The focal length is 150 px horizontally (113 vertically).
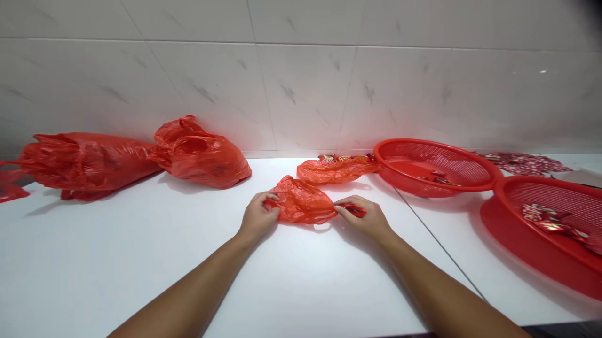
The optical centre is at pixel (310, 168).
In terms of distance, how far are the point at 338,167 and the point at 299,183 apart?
7.39 inches

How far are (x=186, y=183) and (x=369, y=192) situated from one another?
620 mm

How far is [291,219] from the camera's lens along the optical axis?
371 millimetres

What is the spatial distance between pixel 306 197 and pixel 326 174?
0.164 metres

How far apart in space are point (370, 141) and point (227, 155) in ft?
1.762

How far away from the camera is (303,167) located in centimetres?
56.4

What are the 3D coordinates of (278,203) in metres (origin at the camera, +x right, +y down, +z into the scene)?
(-0.088, 0.129, 0.413)

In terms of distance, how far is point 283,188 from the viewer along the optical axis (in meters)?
0.445

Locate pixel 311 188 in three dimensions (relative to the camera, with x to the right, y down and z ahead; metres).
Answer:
(0.003, 0.078, 0.436)

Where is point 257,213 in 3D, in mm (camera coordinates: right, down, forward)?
(-114, 129, 322)

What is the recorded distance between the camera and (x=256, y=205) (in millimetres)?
340

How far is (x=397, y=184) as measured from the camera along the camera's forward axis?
0.509 m

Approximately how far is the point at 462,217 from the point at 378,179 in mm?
251

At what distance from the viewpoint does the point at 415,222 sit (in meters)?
0.398

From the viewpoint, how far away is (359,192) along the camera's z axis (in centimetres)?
48.4

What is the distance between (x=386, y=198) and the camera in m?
0.467

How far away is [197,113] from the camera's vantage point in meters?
0.484
